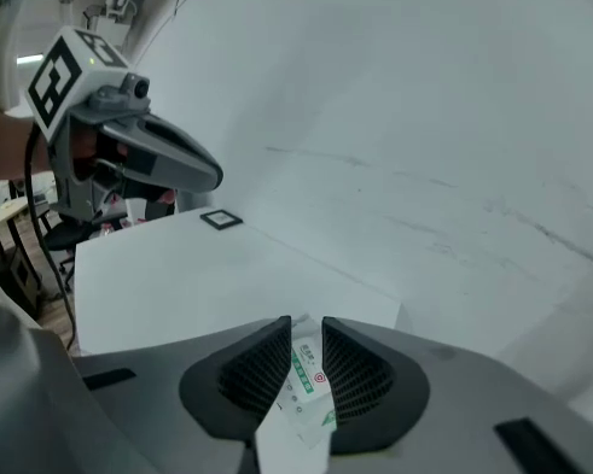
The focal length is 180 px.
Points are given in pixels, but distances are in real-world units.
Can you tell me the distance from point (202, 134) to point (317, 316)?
0.904 meters

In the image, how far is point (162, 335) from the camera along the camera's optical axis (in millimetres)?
306

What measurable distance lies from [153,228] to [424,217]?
90.1 cm

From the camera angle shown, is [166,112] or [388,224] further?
[166,112]

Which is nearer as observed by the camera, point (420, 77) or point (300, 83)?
point (420, 77)

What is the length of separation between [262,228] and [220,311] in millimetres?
371

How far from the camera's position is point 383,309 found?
0.422 metres

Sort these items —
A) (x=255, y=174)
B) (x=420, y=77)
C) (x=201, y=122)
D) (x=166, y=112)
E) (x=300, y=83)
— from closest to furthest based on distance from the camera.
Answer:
(x=420, y=77) → (x=300, y=83) → (x=255, y=174) → (x=201, y=122) → (x=166, y=112)

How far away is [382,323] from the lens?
0.380 metres

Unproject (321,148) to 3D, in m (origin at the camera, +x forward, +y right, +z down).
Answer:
(0.445, 0.065, -0.231)

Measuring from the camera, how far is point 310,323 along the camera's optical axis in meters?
0.335

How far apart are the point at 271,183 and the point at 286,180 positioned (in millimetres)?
70

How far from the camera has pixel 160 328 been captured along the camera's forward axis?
0.319 metres

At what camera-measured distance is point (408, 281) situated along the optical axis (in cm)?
41.8

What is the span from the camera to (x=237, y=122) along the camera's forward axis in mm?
590

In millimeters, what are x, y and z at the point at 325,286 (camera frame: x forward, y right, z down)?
(486, 79, 136)

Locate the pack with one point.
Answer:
(307, 381)

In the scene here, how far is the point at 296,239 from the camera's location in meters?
0.605
